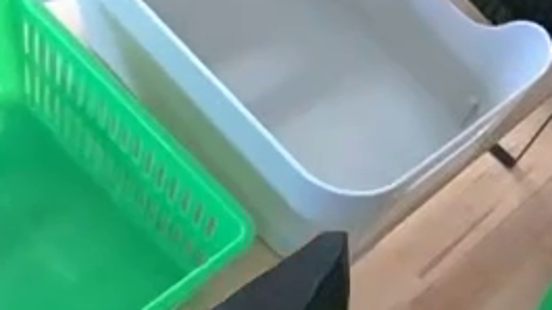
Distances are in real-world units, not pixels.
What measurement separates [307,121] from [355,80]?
0.130ft

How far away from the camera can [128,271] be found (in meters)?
0.287

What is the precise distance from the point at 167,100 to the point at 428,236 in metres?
0.260

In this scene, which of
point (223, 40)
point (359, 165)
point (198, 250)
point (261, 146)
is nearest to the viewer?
point (261, 146)

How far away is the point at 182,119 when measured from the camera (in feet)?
0.960

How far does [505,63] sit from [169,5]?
175 millimetres

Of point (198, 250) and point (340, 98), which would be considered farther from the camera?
point (340, 98)

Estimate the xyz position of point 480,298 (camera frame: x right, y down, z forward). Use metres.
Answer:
(0.145, 0.102, 0.462)

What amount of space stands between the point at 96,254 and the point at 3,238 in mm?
35

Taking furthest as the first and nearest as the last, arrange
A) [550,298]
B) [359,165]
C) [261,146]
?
[550,298], [359,165], [261,146]

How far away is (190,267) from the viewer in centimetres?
28.5

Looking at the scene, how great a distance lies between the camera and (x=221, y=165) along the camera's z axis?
0.286 m

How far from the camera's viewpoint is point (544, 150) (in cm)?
54.4

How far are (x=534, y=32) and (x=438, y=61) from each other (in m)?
0.063

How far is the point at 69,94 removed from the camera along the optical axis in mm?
289

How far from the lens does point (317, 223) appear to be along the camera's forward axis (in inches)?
9.88

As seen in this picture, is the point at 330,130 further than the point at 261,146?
Yes

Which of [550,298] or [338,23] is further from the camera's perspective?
[550,298]

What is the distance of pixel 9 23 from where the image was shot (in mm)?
296

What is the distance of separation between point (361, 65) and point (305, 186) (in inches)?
5.82

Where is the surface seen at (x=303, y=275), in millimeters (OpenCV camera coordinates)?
(4, 16, 89)

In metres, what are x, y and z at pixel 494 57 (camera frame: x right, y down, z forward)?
(0.105, -0.047, 0.311)

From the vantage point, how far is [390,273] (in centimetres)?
46.5
